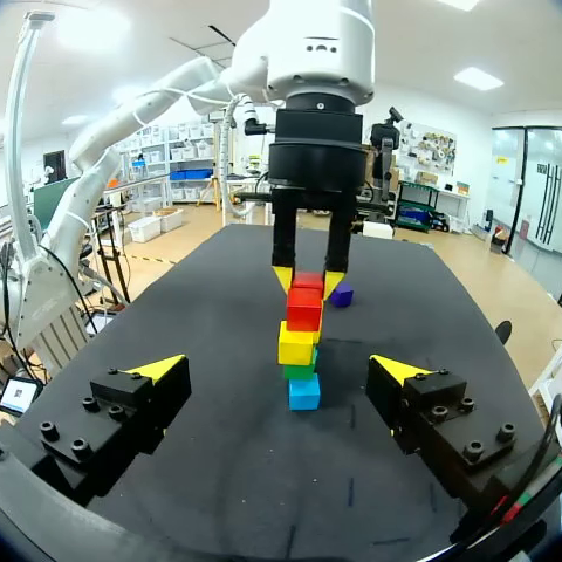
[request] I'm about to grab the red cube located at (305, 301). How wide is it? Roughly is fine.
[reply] 0.03m.
